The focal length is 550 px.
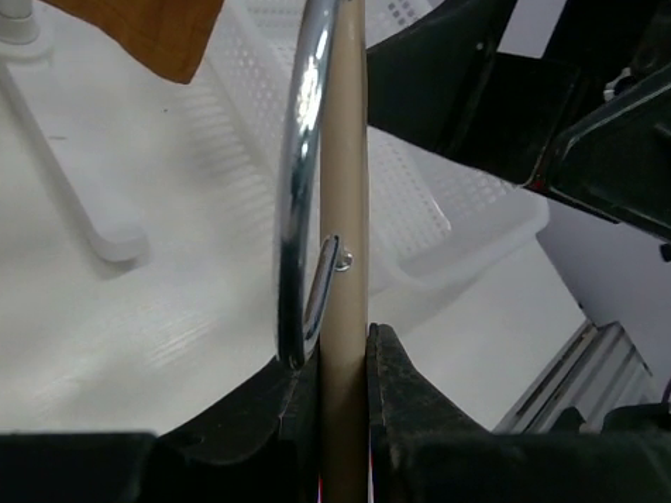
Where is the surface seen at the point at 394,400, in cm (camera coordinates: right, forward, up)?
(1.0, 9.0, -2.5)

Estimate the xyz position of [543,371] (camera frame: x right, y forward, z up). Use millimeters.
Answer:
(240, 617, -138)

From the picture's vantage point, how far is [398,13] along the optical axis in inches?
23.94

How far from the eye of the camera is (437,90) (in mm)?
219

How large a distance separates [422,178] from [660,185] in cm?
48.6

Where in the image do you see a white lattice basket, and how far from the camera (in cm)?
(401, 195), 59.8 cm

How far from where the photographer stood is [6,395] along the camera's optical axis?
324 mm

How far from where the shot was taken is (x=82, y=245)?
1.268 ft

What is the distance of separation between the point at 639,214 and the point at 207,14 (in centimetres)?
23.0

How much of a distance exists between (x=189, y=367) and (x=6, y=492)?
373 mm

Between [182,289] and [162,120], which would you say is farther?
[162,120]

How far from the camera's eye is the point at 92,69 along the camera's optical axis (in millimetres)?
450

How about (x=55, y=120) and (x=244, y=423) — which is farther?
(x=55, y=120)

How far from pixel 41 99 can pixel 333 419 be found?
376 millimetres

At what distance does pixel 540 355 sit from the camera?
0.63 meters

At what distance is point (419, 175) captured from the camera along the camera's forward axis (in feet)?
2.06

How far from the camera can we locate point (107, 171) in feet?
1.38

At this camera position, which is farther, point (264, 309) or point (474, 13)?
point (264, 309)
